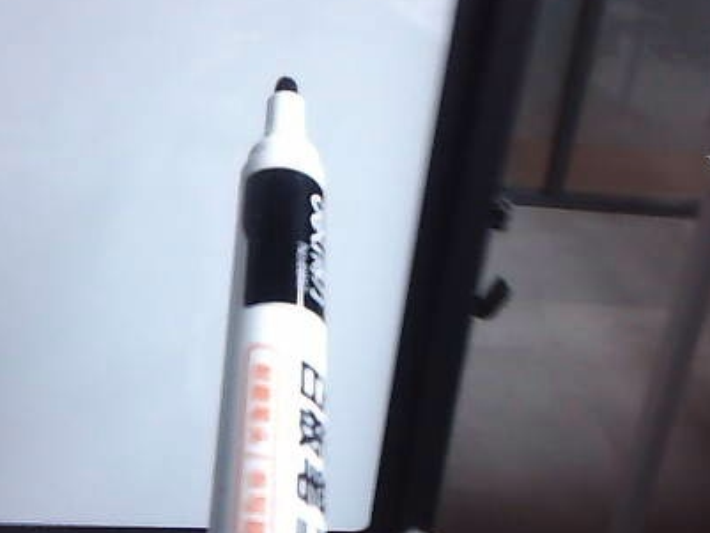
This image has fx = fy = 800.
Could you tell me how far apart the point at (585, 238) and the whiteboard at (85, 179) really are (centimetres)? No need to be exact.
268

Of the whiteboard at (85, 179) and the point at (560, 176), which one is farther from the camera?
point at (560, 176)

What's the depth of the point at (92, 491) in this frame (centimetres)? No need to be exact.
48

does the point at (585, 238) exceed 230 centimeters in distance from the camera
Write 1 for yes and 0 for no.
1

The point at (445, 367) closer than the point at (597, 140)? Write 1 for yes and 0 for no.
1

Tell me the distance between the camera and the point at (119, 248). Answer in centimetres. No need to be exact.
42

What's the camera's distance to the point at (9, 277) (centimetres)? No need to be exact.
42

